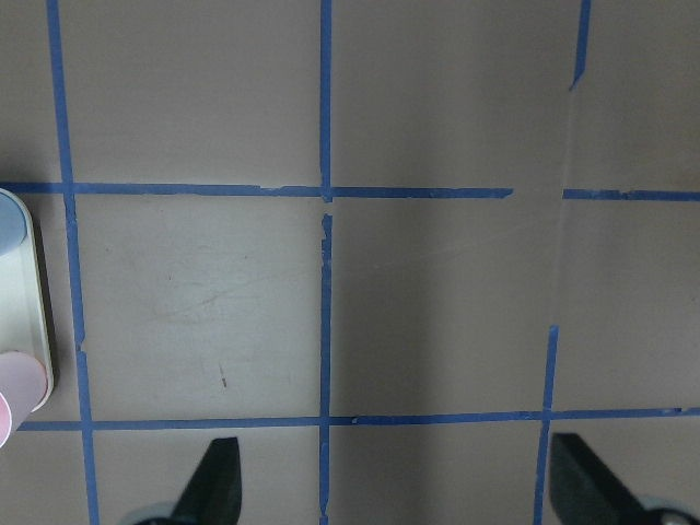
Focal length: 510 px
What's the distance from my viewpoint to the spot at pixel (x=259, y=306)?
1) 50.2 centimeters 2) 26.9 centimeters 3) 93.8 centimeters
1
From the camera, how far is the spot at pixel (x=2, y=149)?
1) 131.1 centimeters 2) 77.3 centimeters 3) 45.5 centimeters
3
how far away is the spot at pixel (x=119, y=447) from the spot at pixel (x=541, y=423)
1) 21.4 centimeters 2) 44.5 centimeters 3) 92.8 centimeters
2
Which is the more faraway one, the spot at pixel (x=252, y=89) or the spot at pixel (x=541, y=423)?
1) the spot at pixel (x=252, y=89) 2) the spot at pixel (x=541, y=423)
2
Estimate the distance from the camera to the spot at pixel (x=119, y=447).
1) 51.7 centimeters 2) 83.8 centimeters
1
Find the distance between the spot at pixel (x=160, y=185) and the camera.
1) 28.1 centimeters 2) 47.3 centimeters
2
